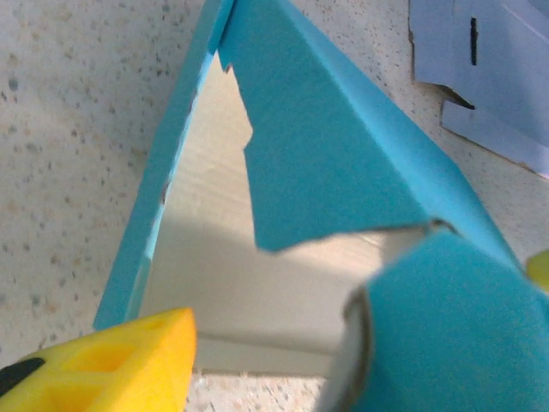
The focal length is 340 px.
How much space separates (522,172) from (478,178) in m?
0.079

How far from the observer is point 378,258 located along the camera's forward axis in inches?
8.38

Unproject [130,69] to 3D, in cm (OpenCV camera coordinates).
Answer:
(-7.1, -6.7, 16.3)

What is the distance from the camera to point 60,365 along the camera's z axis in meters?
0.062

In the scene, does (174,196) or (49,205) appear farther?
(174,196)

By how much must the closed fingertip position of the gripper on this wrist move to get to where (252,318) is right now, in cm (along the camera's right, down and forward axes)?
(-1.2, 2.2, 7.2)

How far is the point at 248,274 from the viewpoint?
16.8 cm

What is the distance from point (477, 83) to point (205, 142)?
252 mm

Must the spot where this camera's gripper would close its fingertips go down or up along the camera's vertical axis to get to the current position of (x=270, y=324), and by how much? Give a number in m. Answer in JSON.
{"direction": "down", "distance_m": 0.027}

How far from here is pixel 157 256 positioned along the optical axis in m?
0.148

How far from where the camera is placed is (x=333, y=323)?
18.9cm

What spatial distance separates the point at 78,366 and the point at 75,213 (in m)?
0.093

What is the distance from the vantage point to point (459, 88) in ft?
0.892

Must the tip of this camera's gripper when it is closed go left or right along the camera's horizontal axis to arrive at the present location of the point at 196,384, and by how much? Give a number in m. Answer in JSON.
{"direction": "left", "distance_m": 0.037}

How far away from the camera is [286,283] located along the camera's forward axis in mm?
180

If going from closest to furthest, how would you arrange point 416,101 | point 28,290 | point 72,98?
point 28,290, point 72,98, point 416,101

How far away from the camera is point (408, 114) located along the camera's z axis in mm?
258

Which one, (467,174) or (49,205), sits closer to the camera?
(49,205)

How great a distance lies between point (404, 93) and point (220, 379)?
237 millimetres

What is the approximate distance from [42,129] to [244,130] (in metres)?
0.094

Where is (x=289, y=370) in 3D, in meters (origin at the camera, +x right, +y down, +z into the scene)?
(0.008, 0.085, 0.172)

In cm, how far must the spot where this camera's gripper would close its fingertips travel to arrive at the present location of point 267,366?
8.7

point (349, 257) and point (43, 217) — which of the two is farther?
point (349, 257)

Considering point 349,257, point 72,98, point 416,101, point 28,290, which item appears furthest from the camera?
point 416,101

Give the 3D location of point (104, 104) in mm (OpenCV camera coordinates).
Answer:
(-79, -47, 154)

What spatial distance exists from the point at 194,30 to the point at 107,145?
0.272 feet

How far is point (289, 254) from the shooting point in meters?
0.184
